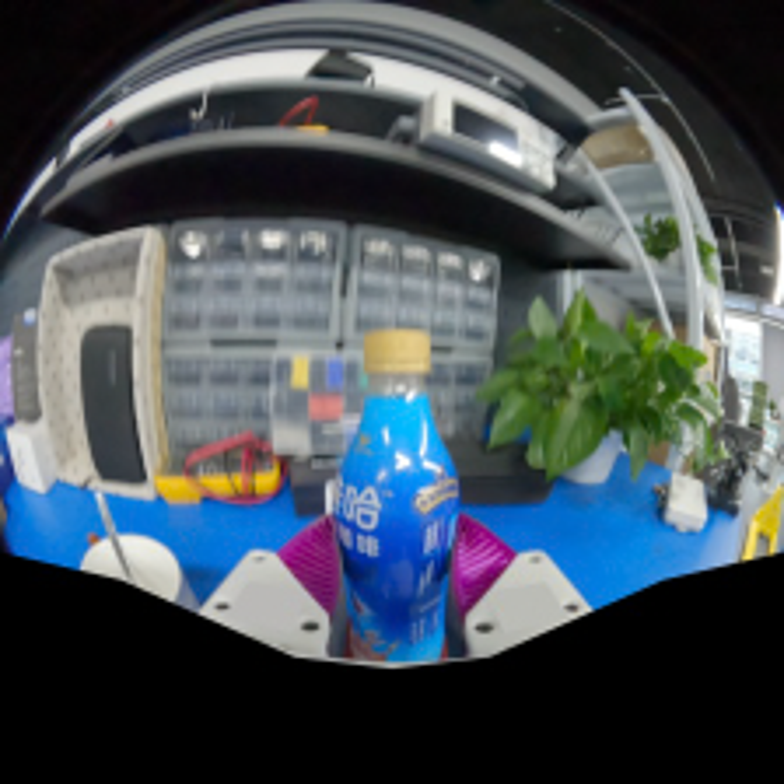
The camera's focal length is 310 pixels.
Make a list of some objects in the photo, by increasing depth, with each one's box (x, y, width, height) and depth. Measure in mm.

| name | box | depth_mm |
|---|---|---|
| green potted plant | [476, 290, 245, 193] | 324 |
| clear plastic drawer cabinet | [164, 220, 182, 123] | 361 |
| clear plastic drawer cabinet | [164, 346, 109, 126] | 391 |
| clear plastic drawer cabinet | [343, 228, 157, 122] | 457 |

